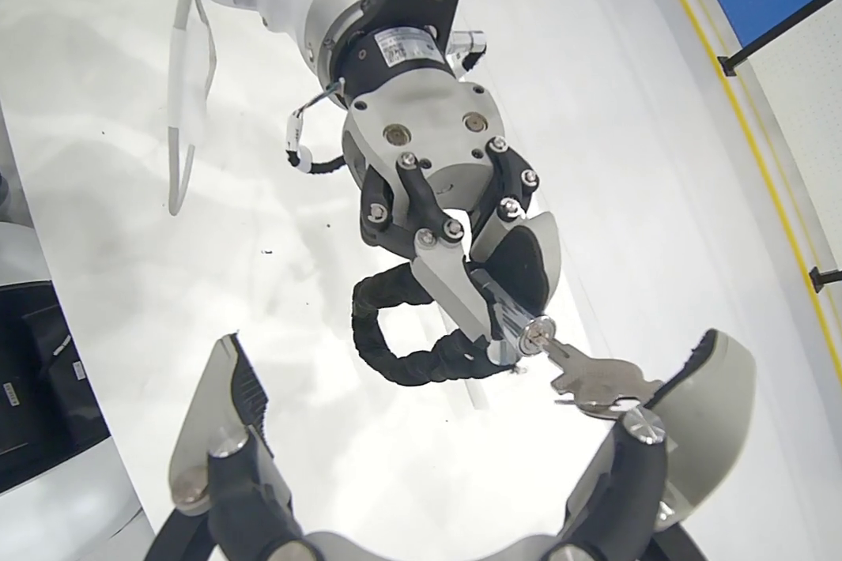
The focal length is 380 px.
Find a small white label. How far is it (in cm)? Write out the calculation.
Location: (399, 47)
Endpoints: (379, 48), (435, 44)
Size in pixels = √((435 − 379)² + (48 − 44)²) = 56 px
Real size ≈ 2.8 cm
Distance = focal length × real size ÷ size in pixels = 380 × 2.8 ÷ 56 = 19.0 cm
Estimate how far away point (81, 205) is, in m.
0.384
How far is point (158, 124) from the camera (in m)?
0.426
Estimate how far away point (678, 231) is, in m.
1.722
